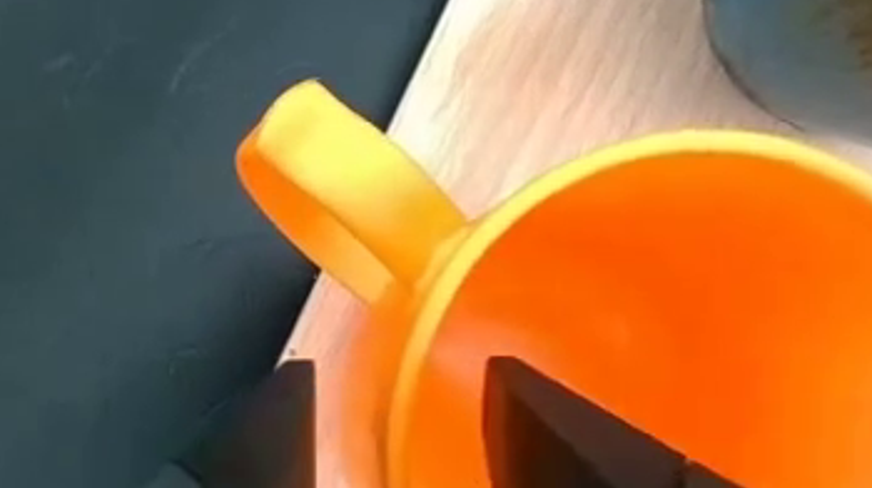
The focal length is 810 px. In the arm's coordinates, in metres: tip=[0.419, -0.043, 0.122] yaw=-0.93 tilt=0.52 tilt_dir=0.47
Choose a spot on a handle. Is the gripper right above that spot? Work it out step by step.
Handle: at (352, 200)
Spot straight below the gripper: (313, 382)
Gap right in the image ≈ -0.005 m (as if seen from straight overhead; perspective puts the point's pixel right of the landing spot)
Gap up in the image ≈ 0.029 m
Image right, in the arm's axes = (cos(yaw), sin(yaw)) = (cos(-0.93), sin(-0.93)) = (0.598, -0.802)
Image up, in the arm's axes = (-sin(yaw), cos(yaw)) = (0.802, 0.598)
Move = gap right × image right + gap up × image up = -0.005 × (0.598, -0.802) + 0.029 × (0.802, 0.598) = (0.020, 0.021) m
Goal = tip + move = (0.419, -0.043) + (0.020, 0.021) = (0.439, -0.022) m
Length of the move = √(0.020² + 0.021²) = 0.029 m
Lined up (within 0.02 m)? 0.029 ≥ 0.02, so no
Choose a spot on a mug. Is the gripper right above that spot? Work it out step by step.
Mug: at (796, 297)
Spot straight below the gripper: (313, 382)
Gap right in the image ≈ 0.071 m
Gap up in the image ≈ 0.015 m
Image right, in the arm's axes = (cos(yaw), sin(yaw)) = (cos(-0.93), sin(-0.93)) = (0.598, -0.802)
Image up, in the arm's axes = (-sin(yaw), cos(yaw)) = (0.802, 0.598)
Move = gap right × image right + gap up × image up = 0.071 × (0.598, -0.802) + 0.015 × (0.802, 0.598) = (0.054, -0.048) m
Goal = tip + move = (0.419, -0.043) + (0.054, -0.048) = (0.473, -0.091) m
Length of the move = √(0.054² + (-0.048)²) = 0.072 m
Lined up (within 0.02 m)? 0.072 ≥ 0.02, so no
